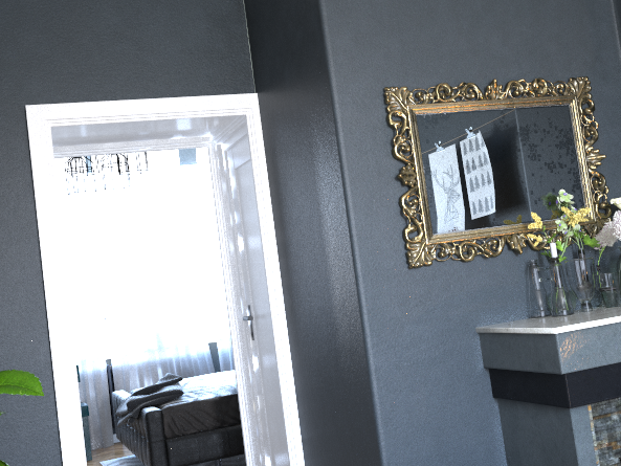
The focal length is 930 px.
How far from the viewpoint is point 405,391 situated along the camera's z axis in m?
3.81

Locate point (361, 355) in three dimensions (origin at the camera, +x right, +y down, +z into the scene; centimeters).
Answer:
(21, 50, 384)

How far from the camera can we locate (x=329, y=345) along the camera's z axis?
4.22 metres

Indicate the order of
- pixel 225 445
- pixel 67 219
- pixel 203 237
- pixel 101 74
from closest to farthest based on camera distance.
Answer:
pixel 101 74 < pixel 225 445 < pixel 67 219 < pixel 203 237

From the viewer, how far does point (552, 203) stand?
4087 millimetres

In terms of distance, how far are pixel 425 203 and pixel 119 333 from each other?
5736mm

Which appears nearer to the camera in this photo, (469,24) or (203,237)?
(469,24)

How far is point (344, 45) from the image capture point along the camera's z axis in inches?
152

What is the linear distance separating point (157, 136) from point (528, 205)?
244cm

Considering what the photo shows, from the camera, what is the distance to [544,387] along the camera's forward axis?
11.6ft

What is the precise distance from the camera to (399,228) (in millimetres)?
3871

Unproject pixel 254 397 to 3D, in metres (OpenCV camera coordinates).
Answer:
(-0.32, 0.98, 5.64)

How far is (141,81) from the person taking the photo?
475 cm

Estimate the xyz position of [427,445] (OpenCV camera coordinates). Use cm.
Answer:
(48, 87, 382)

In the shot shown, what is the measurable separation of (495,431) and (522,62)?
5.38ft

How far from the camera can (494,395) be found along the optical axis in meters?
3.92

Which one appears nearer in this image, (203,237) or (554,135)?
(554,135)

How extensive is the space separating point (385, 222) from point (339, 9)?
3.01 ft

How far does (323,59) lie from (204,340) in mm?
5787

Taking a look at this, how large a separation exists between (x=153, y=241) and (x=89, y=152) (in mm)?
3747

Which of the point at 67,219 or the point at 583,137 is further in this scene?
the point at 67,219

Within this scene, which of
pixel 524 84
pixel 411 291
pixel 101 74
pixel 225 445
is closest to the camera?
pixel 411 291

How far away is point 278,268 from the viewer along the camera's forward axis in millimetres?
4842
